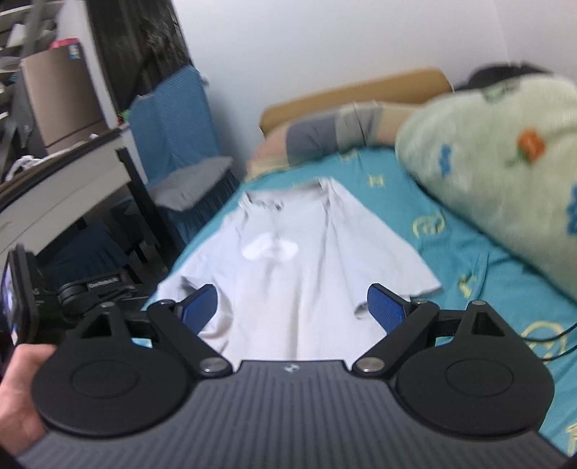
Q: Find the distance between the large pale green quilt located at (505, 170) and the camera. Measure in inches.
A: I'd estimate 9.6 in.
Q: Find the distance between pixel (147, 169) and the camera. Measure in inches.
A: I'd estimate 59.0 in.
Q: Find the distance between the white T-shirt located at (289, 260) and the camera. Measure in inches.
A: I'd estimate 15.6 in.
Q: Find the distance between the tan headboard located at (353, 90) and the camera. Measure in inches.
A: I'd estimate 38.3 in.
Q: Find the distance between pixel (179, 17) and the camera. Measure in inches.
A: I'd estimate 40.6 in.
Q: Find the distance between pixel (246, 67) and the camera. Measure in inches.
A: I'd estimate 44.2 in.
